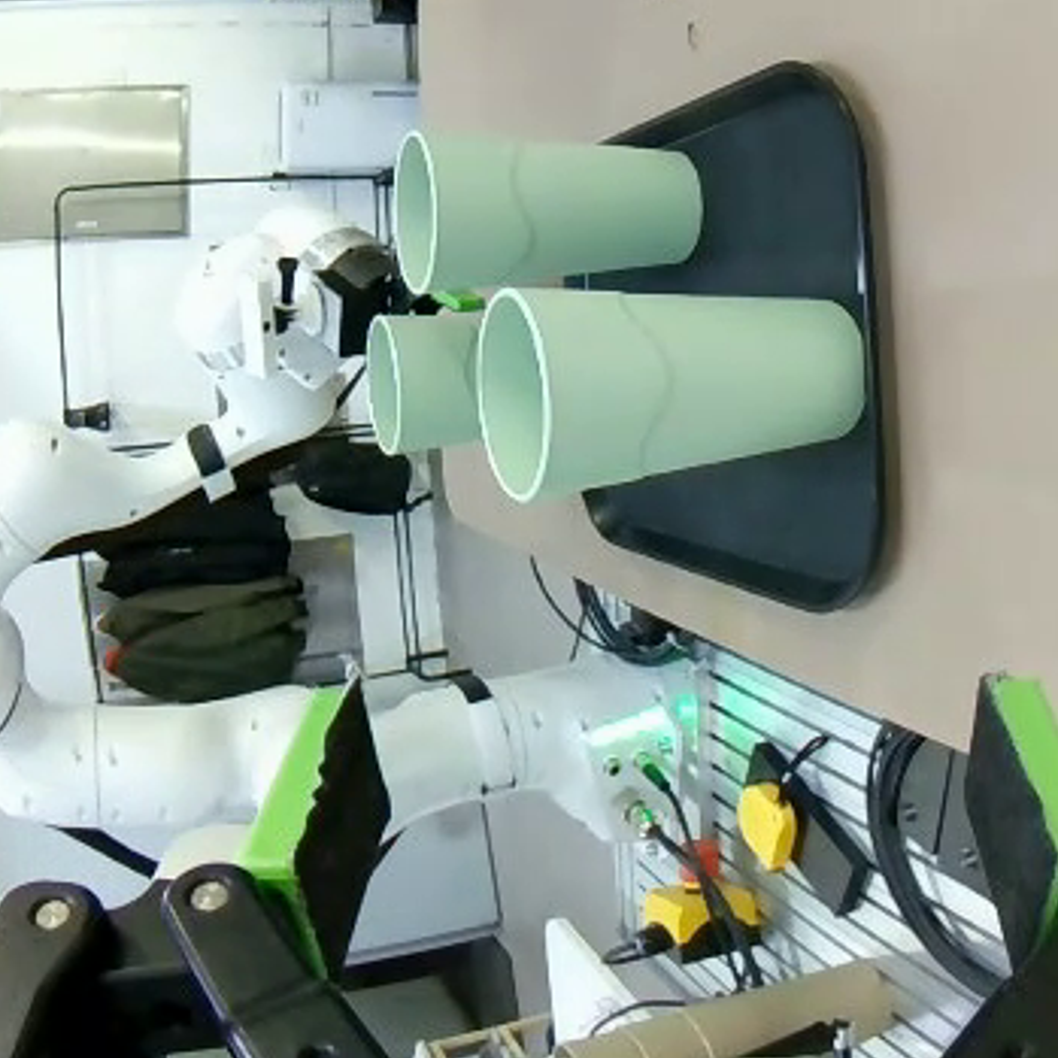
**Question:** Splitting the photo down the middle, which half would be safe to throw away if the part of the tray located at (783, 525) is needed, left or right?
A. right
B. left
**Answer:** B. left

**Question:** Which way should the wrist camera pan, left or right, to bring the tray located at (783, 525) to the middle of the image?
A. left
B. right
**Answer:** B. right

